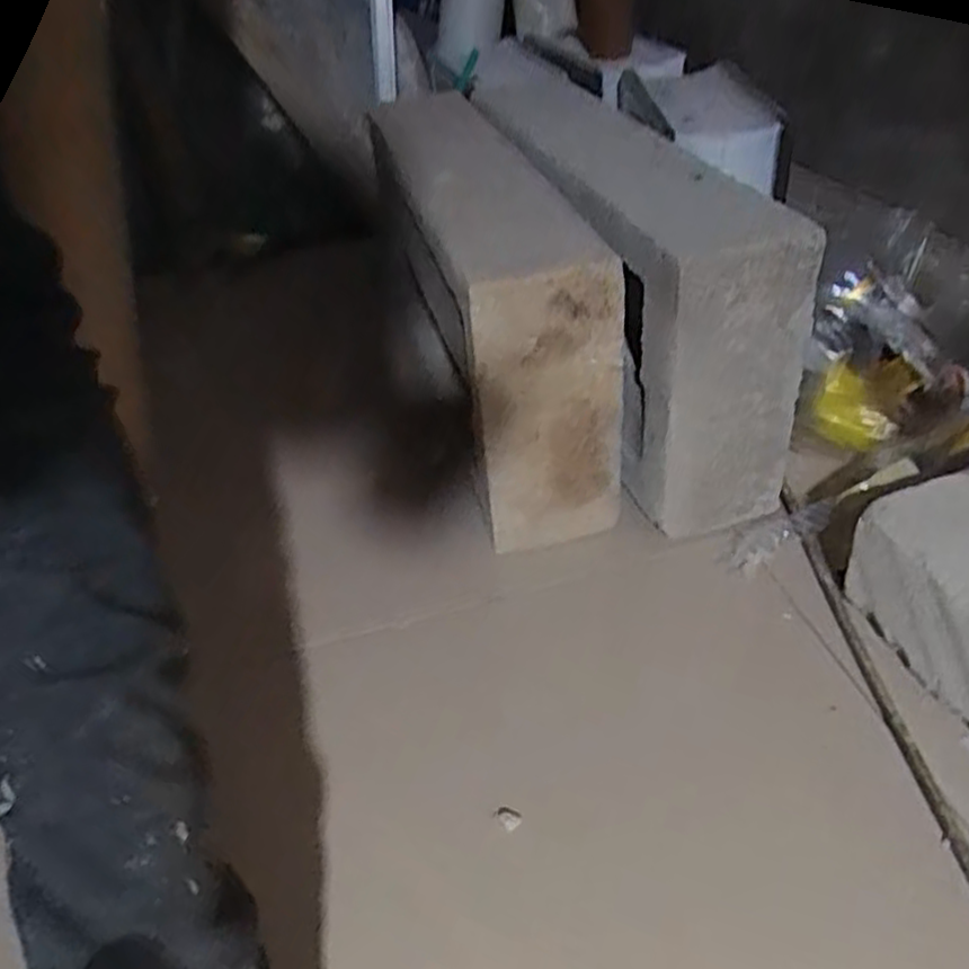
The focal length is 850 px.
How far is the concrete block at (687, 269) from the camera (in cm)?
63.1
